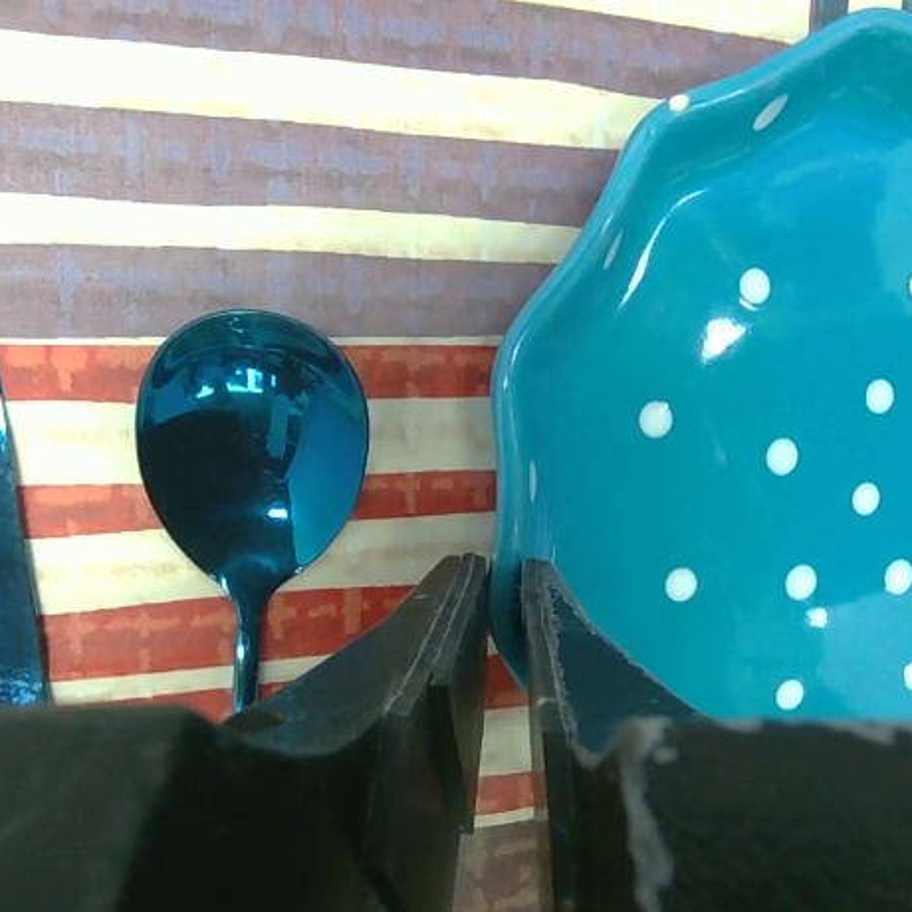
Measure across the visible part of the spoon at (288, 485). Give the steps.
Physical size ≈ 3.8 cm
Edge pixels: (170, 534), (365, 455)
Size in pixels = √((365 − 170)² + (534 − 455)²) = 210 px
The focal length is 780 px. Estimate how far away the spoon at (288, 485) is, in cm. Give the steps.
Distance from the camera = focal length × physical size ÷ size in pixels = 780 × 3.8 ÷ 210 = 14.1 cm
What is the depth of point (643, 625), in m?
0.17
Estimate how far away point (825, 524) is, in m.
0.18
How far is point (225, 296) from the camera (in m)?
0.14
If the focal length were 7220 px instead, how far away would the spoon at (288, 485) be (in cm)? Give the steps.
Distance from the camera = focal length × physical size ÷ size in pixels = 7220 × 3.8 ÷ 210 = 130.6 cm
